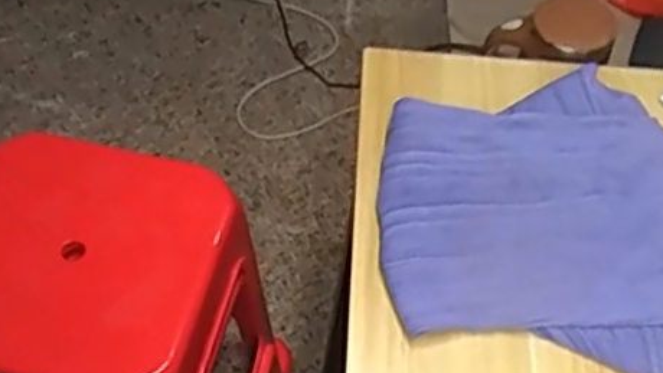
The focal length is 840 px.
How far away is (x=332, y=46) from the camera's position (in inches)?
72.55

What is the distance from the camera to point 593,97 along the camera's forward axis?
0.783 m

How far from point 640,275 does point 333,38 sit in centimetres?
126.4

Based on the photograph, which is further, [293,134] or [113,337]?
[293,134]

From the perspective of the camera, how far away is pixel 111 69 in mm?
1745

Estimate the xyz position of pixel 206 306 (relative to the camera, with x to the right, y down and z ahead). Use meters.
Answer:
(-0.134, 0.128, 0.885)

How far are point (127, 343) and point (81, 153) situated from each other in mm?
260

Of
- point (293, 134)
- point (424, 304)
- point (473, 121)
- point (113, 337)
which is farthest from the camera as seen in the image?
point (293, 134)

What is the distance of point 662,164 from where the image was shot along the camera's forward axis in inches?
28.55

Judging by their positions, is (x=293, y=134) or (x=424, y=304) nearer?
(x=424, y=304)

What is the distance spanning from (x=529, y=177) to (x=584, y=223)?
57mm

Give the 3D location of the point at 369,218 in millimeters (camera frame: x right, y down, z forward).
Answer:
(31, 27, 709)

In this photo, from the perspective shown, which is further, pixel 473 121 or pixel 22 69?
pixel 22 69

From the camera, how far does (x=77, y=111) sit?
1.707 metres

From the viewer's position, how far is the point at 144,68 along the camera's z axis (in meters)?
1.770

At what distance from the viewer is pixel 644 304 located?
654mm

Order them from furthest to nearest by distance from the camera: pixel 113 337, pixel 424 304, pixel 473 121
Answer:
pixel 113 337 → pixel 473 121 → pixel 424 304

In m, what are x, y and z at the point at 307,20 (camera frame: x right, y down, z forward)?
(-0.055, -0.351, 1.838)

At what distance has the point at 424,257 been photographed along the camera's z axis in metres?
0.664

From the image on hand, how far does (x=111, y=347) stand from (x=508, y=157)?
0.416 meters

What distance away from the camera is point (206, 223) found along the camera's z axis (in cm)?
90.4

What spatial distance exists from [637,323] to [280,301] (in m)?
0.868

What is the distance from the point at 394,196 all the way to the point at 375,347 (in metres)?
0.131
